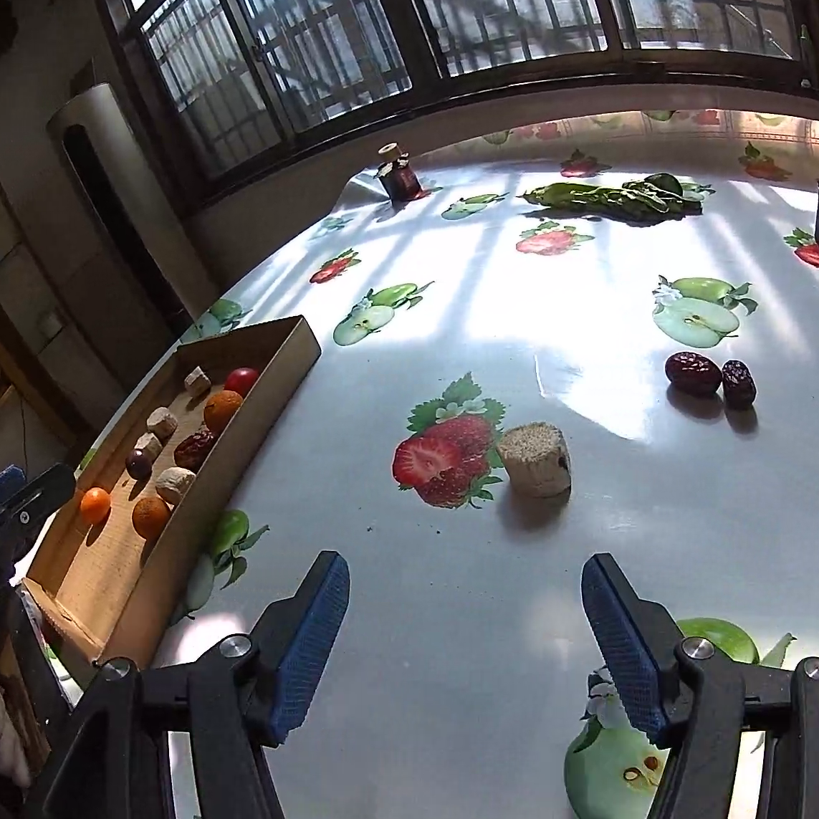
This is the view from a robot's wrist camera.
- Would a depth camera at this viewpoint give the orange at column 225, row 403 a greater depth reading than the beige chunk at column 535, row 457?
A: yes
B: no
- A
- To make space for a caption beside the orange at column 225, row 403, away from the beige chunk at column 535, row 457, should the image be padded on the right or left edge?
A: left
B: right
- A
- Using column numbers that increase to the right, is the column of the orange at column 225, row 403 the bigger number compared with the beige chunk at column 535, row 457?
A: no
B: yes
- A
